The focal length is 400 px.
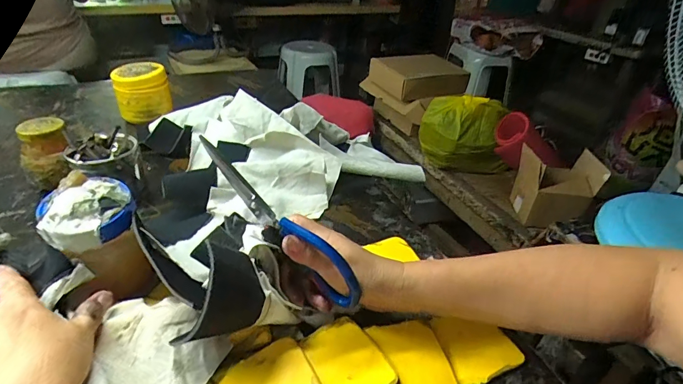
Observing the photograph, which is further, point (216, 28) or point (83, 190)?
point (216, 28)

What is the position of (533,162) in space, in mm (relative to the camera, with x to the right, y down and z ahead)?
(465, -72, 961)

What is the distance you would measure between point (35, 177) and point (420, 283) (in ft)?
1.759

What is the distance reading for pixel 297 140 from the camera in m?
0.604

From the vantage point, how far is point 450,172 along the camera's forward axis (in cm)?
117.6

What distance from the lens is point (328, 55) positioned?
204.0 centimetres

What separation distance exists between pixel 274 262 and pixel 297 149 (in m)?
0.267

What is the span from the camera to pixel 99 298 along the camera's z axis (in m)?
0.330

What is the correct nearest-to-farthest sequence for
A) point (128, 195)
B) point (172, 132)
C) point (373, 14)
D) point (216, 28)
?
1. point (128, 195)
2. point (172, 132)
3. point (216, 28)
4. point (373, 14)

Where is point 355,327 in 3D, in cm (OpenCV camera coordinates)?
(1.3, 12.5, 36.6)

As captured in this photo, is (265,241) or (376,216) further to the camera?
(376,216)

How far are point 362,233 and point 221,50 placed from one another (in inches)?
63.89

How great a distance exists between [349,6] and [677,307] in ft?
8.448

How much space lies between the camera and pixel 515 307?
0.335 metres

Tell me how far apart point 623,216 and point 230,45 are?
1946 mm

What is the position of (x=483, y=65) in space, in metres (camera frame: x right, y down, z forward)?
(0.706, -0.629, 1.965)

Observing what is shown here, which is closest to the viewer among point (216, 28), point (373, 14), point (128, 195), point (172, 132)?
point (128, 195)

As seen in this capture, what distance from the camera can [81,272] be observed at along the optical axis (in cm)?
33.9

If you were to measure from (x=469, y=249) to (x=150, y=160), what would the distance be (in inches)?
42.59

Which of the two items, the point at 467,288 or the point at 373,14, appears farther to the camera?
the point at 373,14

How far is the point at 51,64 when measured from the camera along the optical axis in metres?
1.527

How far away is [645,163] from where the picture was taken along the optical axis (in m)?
1.660

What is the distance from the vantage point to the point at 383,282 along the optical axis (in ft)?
1.124
